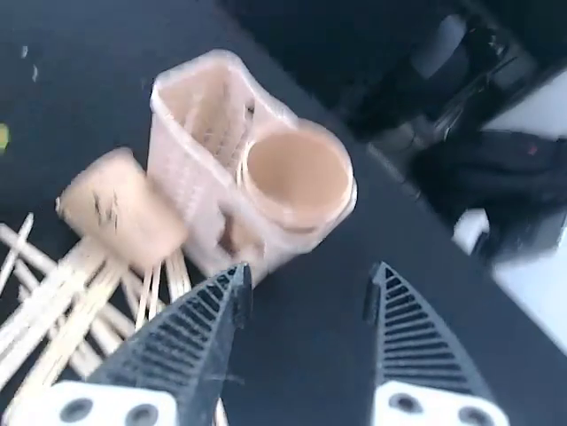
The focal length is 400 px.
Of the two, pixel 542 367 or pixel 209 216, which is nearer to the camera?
pixel 209 216

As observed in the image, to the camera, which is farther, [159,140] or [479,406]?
[159,140]

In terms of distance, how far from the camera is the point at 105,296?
339mm

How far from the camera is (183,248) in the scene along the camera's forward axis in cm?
37.9

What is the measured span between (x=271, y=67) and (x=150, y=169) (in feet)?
0.848

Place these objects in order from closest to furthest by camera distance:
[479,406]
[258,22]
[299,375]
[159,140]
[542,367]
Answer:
[479,406]
[159,140]
[299,375]
[542,367]
[258,22]

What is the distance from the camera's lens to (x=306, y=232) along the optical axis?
10.49 inches

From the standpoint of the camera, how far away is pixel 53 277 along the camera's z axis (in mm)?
330

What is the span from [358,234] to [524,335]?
0.817ft

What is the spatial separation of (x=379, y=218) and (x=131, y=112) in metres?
0.301

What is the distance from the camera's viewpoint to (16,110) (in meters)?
0.371

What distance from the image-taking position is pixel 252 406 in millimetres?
350

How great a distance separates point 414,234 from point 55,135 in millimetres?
402

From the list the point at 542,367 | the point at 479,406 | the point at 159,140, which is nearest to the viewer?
the point at 479,406

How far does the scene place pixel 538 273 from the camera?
3.250ft

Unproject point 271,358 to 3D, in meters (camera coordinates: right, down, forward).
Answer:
(-0.020, 0.134, 0.371)

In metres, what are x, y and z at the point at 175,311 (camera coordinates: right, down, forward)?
(-0.031, 0.026, 0.106)

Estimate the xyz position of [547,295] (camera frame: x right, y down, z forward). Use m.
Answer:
(0.610, 0.199, 0.965)

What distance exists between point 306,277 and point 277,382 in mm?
105

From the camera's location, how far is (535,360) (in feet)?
1.605

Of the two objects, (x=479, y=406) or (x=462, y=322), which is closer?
(x=479, y=406)

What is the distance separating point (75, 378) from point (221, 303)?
26.8 centimetres

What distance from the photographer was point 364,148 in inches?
20.37
